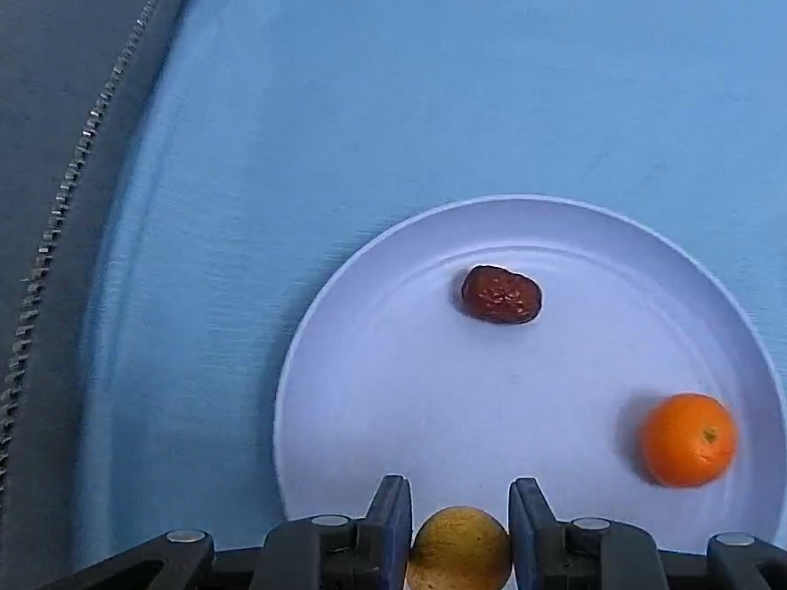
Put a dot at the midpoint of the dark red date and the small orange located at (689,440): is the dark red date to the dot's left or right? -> Left.
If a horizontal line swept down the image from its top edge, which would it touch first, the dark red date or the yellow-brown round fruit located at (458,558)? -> The dark red date.
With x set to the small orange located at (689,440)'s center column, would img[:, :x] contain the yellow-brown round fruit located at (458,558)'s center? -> Yes.
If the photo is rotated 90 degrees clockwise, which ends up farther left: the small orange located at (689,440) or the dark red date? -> The small orange.
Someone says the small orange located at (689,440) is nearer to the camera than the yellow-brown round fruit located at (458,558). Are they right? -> No.
